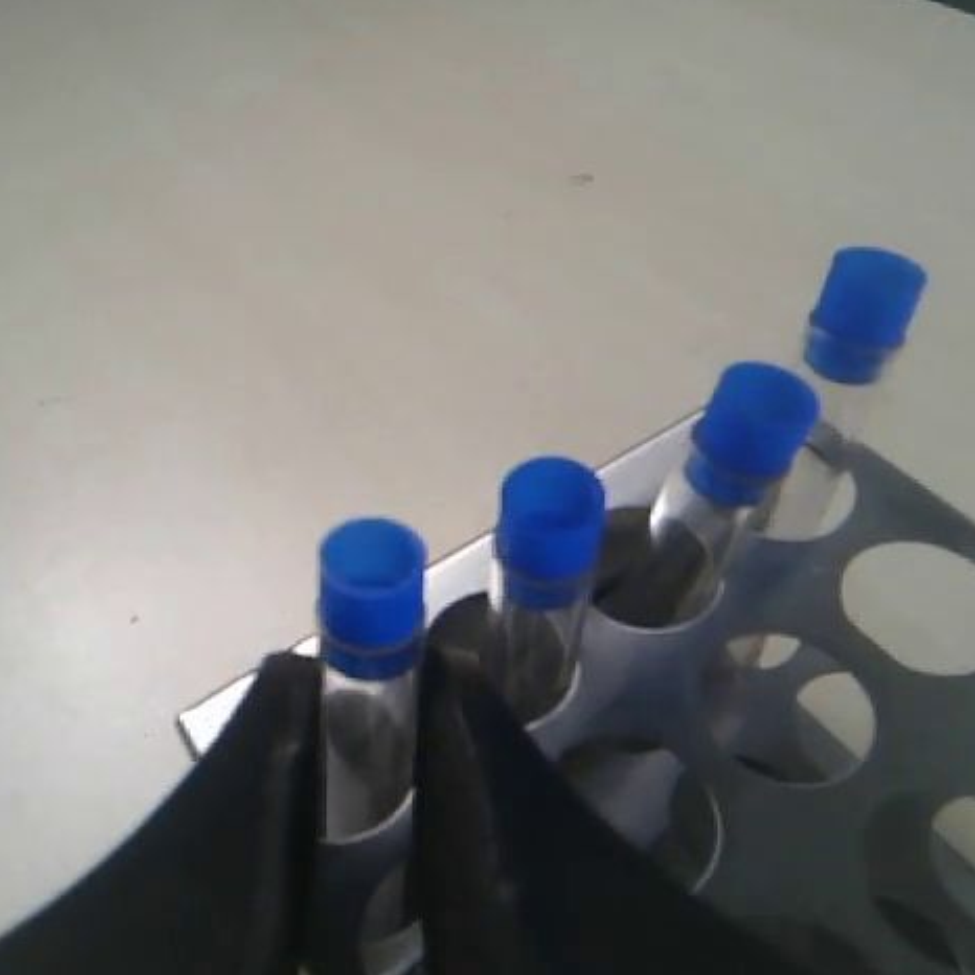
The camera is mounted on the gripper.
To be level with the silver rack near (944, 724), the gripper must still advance 7 millimetres.
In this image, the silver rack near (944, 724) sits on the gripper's right.
